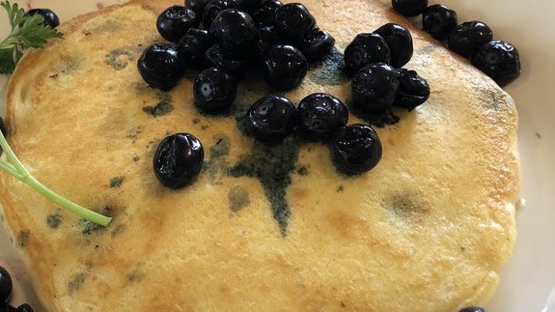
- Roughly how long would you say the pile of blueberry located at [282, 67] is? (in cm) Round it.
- Estimated 9 cm.
